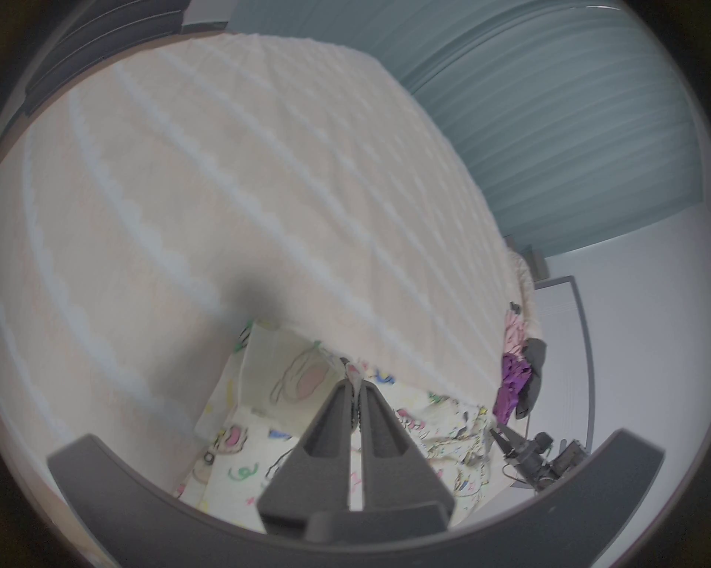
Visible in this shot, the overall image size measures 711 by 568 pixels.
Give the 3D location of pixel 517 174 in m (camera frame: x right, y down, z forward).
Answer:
(1.086, -0.735, 0.926)

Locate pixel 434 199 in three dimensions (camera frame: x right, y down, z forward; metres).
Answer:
(0.178, -0.189, 0.389)

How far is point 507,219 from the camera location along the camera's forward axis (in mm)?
1205

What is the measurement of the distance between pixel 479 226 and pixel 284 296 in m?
0.750

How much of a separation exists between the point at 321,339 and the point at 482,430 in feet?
1.391

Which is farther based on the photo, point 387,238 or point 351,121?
point 351,121

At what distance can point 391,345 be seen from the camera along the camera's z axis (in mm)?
205

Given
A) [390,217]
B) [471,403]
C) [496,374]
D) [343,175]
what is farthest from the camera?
[496,374]

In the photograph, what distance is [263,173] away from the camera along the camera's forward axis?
0.513ft

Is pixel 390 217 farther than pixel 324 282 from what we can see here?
Yes

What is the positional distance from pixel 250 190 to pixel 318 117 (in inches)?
7.13

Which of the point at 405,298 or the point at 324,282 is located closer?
the point at 324,282

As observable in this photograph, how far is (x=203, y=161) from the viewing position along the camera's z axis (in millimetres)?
122

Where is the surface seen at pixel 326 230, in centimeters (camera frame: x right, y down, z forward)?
(-2.8, -5.4, 18.7)

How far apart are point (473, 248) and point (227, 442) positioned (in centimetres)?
62.4

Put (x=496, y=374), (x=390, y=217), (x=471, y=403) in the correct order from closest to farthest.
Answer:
(x=390, y=217) < (x=471, y=403) < (x=496, y=374)

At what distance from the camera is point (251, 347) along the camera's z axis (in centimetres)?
10.9

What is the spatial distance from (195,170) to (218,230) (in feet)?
0.205

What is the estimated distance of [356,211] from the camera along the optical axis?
0.726ft

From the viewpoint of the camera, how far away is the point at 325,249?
180 mm

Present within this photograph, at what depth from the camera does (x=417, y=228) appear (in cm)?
30.3

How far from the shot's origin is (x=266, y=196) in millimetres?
154

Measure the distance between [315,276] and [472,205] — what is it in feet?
2.444
